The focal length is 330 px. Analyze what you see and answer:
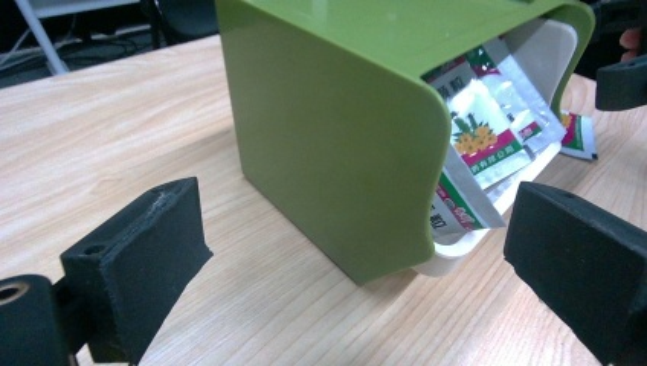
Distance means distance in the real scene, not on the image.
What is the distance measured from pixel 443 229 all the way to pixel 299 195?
8.2cm

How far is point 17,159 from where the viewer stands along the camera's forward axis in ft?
0.817

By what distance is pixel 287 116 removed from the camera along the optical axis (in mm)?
164

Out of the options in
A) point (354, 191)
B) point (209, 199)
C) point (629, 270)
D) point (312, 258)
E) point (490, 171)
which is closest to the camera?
point (629, 270)

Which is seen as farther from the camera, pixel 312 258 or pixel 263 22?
pixel 312 258

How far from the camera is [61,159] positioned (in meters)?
0.252

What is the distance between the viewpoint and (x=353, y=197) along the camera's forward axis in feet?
0.512

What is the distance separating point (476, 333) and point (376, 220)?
0.089 m

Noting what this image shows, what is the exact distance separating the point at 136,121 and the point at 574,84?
0.468 meters

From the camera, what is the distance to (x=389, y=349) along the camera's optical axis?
167 millimetres

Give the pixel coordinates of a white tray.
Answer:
[472,246]

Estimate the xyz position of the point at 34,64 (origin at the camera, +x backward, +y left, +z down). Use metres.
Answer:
(-1.471, 1.290, -0.528)

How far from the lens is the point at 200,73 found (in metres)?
0.353

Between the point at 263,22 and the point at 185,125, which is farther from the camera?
the point at 185,125

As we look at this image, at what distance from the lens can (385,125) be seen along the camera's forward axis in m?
0.121

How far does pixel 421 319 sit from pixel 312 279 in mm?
64

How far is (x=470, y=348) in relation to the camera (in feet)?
0.557

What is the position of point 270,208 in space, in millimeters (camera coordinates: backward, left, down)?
(-228, 35, 18)
